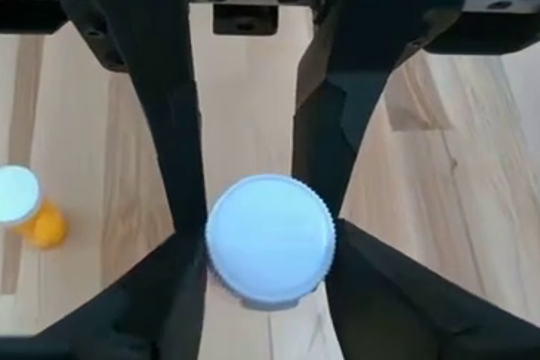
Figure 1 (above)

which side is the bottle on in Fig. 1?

left

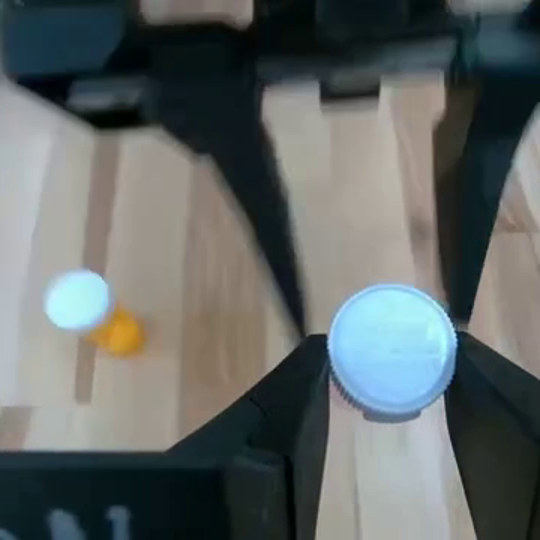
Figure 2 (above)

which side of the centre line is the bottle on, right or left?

right

